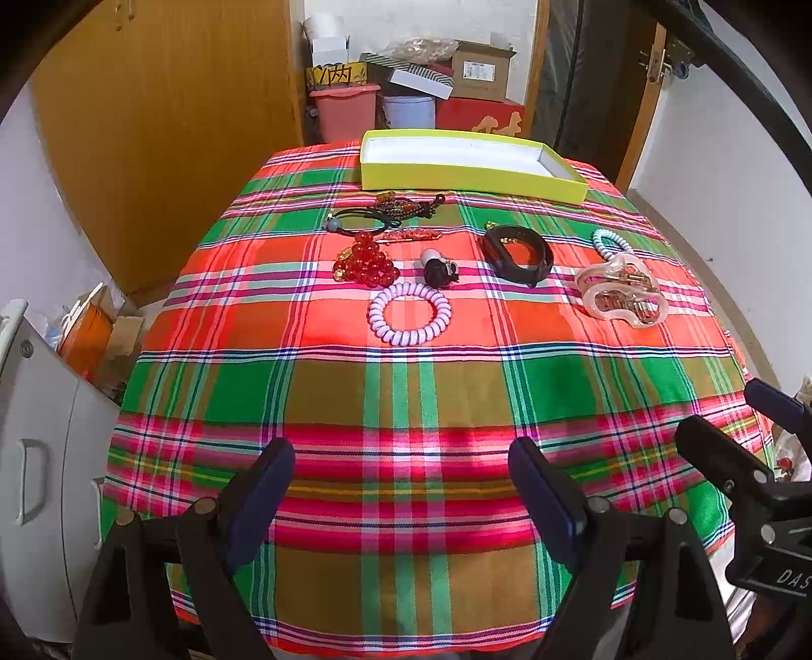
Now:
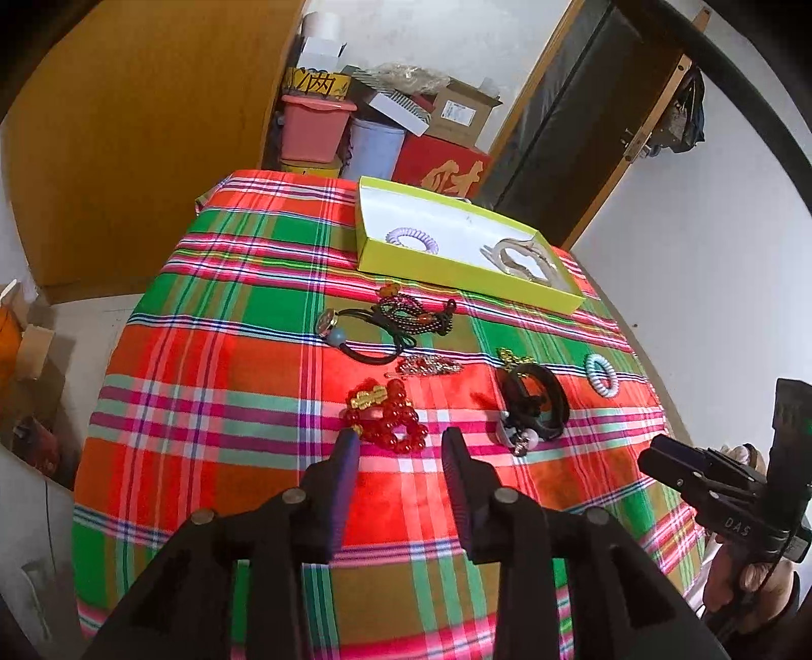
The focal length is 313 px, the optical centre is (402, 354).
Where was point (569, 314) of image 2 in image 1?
[579, 204]
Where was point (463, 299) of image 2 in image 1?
[455, 195]
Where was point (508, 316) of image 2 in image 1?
[502, 203]
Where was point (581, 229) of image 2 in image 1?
[633, 161]
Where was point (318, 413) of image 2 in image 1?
[315, 268]
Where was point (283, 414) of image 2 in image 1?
[291, 272]
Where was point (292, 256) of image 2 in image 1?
[313, 191]
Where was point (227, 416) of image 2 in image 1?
[252, 279]
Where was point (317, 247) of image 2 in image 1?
[333, 183]
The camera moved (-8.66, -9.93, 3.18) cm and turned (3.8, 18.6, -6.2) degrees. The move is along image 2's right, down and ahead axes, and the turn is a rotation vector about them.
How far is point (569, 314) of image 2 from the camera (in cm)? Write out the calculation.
In image 1: (579, 204)
Lens distortion: too large to triangulate
Depth by eye ≈ 36.0 cm
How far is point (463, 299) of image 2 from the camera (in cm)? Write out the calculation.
In image 1: (455, 195)
Lens distortion: too large to triangulate
Depth by eye ≈ 29.1 cm
